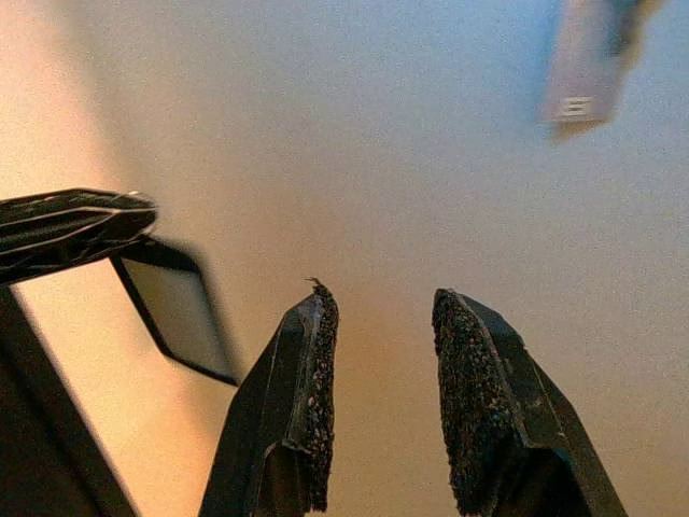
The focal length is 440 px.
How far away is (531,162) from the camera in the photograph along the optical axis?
0.33m

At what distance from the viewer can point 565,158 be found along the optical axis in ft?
1.02

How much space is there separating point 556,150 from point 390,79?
14.2 centimetres

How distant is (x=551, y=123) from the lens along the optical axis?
1.002 ft

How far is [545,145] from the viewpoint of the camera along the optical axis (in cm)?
31.4

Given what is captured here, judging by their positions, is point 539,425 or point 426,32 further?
point 426,32

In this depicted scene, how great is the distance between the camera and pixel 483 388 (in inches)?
3.08

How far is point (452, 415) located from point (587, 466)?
2.9 cm

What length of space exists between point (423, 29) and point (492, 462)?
13.02 inches

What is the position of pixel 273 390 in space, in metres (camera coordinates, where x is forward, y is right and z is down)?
(0.077, -0.012, 0.024)

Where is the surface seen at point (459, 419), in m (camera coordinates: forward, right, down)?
(0.087, 0.023, 0.033)

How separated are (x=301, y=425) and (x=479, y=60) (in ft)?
1.03

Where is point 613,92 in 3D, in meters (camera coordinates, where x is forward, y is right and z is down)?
(0.278, 0.172, -0.103)

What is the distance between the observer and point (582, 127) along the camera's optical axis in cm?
29.6

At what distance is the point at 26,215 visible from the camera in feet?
0.46

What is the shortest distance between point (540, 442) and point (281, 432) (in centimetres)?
4.0

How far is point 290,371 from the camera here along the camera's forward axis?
0.08 m

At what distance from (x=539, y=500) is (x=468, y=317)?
0.04m

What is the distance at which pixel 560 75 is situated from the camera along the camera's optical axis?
290 millimetres

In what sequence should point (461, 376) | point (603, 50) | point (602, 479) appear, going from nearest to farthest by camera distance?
1. point (602, 479)
2. point (461, 376)
3. point (603, 50)

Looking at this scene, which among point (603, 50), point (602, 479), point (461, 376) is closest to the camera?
point (602, 479)

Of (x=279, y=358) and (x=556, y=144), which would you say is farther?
(x=556, y=144)

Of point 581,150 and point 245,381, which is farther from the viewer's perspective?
point 581,150
